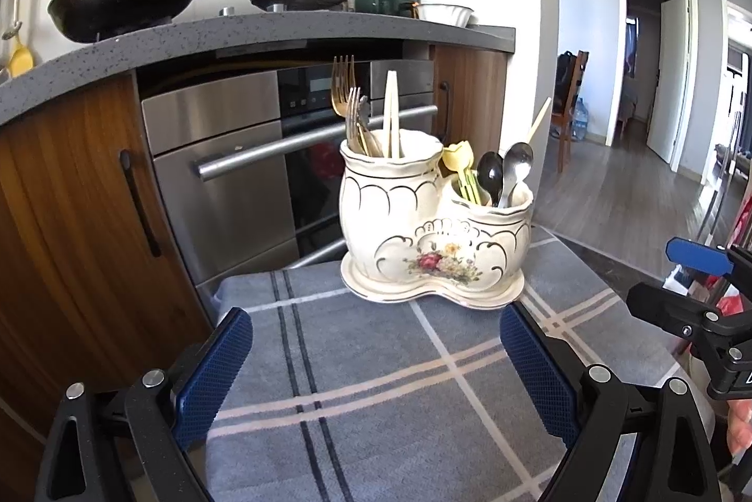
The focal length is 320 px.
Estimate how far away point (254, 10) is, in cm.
79.9
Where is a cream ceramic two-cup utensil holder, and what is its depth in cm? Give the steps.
Position in the image: (416, 239)
Edges: (339, 212), (529, 225)
Size in the image = √((529 − 339)² + (225 − 212)²) = 190 px
Physical size ≈ 15.9 cm
Distance from the camera = focal length × physical size / size in the image = 320 × 15.9 / 190 = 26.8 cm
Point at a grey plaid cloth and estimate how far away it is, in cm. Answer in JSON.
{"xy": [366, 425], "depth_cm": 19.9}
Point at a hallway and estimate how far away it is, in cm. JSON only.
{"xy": [619, 202], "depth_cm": 160.3}
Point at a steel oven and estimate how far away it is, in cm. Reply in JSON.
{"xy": [247, 161], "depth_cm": 38.7}
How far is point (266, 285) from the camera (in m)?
0.328
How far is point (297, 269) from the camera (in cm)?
35.2
